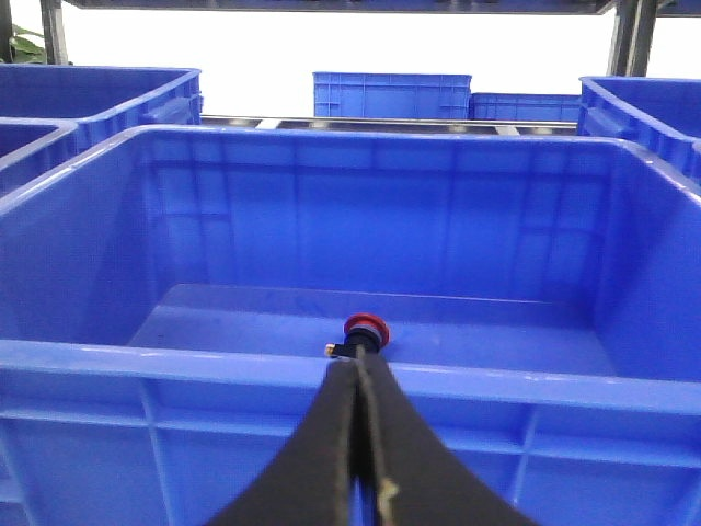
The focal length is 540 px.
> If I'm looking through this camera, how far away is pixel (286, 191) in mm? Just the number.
490
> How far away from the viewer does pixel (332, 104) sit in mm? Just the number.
1496
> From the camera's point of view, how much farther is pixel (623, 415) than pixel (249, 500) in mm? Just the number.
120
